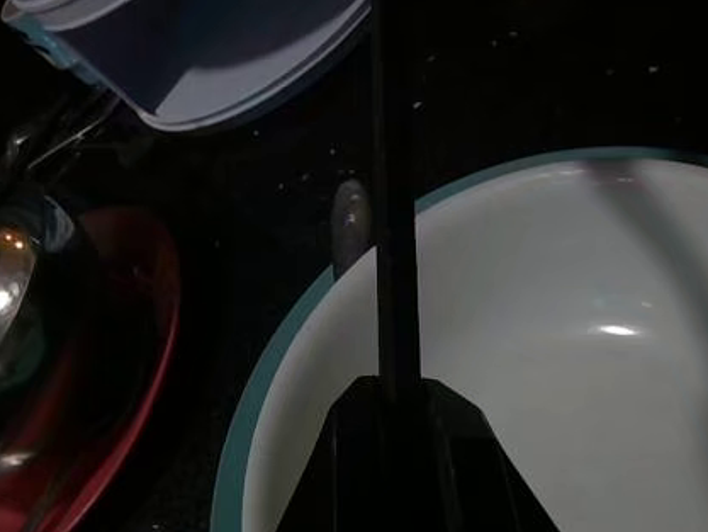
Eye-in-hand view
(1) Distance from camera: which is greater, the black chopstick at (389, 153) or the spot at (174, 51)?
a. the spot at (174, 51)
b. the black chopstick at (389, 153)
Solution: a
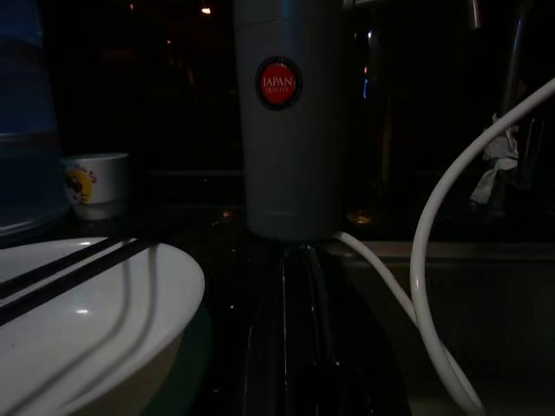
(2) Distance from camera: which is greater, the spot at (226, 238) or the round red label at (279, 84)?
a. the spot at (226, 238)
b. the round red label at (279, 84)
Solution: a
